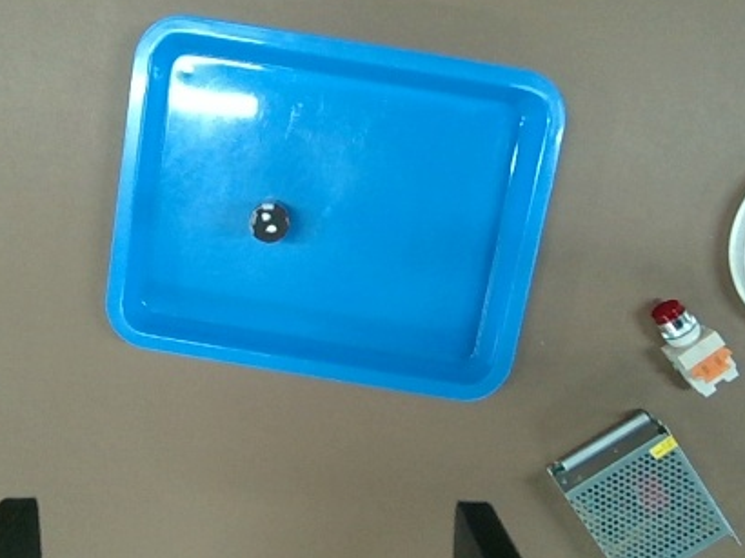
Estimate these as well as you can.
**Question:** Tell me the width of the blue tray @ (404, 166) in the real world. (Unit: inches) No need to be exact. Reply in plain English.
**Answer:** The estimated width of the blue tray @ (404, 166) is 13 inches.

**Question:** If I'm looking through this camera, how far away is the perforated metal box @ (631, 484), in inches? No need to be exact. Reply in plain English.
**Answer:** From the lens, the perforated metal box @ (631, 484) is about 23 inches away.

